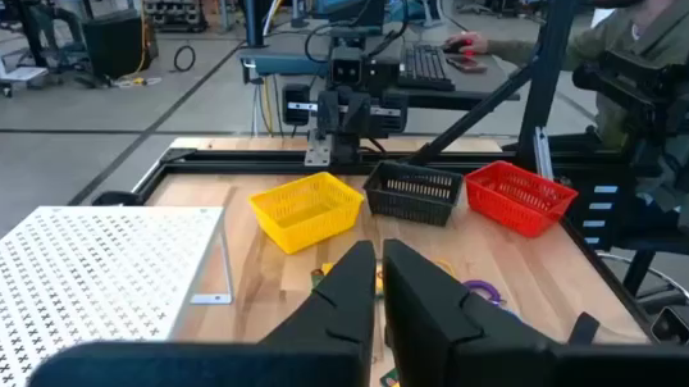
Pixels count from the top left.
1. Let's figure out how wide the red basket is. Give it in cm. Roughly is fine.
16 centimetres.
2. What's the camera depth reading for the red basket in cm? Roughly is fine.
65 centimetres.
